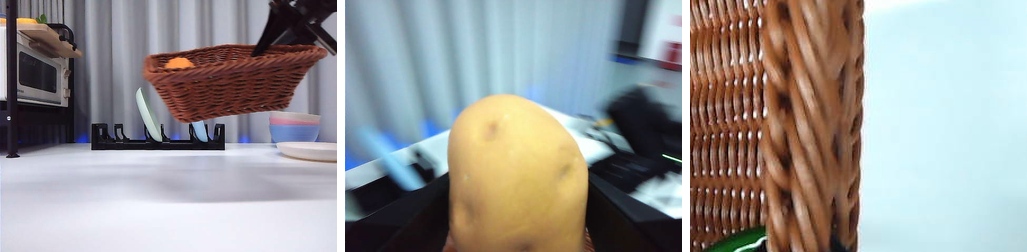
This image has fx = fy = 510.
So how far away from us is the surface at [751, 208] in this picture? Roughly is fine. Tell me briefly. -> From the viewpoint of this photo, the surface at [751, 208] is 8 inches away.
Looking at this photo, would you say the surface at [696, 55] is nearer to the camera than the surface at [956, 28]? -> yes
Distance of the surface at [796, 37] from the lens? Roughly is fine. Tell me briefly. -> The depth of the surface at [796, 37] is 4 inches.
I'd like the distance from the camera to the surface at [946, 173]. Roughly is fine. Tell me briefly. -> The distance from the camera to the surface at [946, 173] is 13 inches.
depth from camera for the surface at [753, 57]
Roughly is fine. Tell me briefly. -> The range from the camera to the surface at [753, 57] is 8 inches.
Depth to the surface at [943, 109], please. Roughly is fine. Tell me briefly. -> The range from the camera to the surface at [943, 109] is 14 inches.
